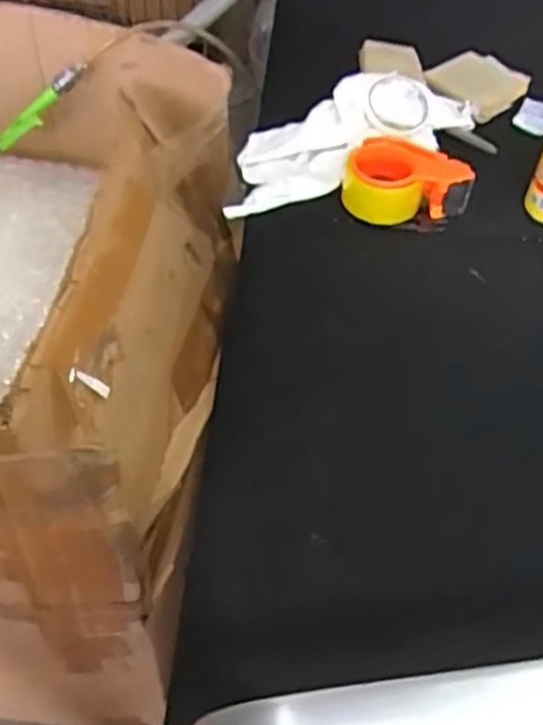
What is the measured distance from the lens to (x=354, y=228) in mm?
936

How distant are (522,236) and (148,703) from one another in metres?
0.77

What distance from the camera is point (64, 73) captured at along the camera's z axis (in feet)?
3.23

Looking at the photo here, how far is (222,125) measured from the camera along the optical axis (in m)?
0.98

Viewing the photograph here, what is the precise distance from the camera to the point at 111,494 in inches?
25.37

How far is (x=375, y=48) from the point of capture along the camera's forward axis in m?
1.11

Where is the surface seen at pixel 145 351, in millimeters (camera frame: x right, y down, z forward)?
(-142, -12, 859)

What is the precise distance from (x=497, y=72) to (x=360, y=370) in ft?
1.90

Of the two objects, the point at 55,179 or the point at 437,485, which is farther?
the point at 55,179

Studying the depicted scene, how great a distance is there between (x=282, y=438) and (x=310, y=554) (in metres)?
0.13

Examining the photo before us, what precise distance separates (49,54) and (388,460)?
69.0 centimetres

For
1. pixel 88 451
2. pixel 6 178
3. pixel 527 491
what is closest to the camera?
pixel 88 451

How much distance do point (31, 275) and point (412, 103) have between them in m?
0.55

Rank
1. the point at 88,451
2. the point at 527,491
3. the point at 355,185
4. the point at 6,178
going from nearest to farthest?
the point at 88,451
the point at 527,491
the point at 355,185
the point at 6,178

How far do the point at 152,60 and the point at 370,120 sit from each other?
288 mm

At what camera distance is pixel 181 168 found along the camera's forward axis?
0.95 m

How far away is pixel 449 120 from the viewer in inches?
39.48

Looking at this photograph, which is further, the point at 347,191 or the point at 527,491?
the point at 347,191

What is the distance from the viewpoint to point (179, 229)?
0.98m

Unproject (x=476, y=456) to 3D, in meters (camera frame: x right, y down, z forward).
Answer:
(0.216, 0.099, 0.789)

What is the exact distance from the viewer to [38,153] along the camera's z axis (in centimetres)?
111.5

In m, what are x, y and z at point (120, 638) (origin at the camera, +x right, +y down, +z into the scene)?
(-0.165, 0.302, 0.832)

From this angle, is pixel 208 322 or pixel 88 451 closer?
pixel 88 451
